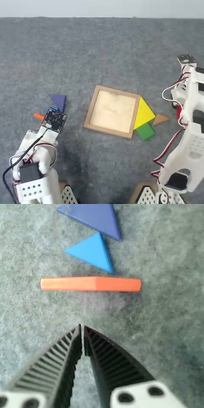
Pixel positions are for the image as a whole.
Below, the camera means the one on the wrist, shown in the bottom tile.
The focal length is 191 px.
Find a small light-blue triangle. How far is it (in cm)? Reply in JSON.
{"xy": [91, 251], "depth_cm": 16.6}
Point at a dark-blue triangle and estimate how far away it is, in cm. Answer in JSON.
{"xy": [92, 217], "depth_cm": 16.6}
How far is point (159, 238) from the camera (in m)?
0.15
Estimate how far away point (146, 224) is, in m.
0.16
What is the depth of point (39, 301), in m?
0.20
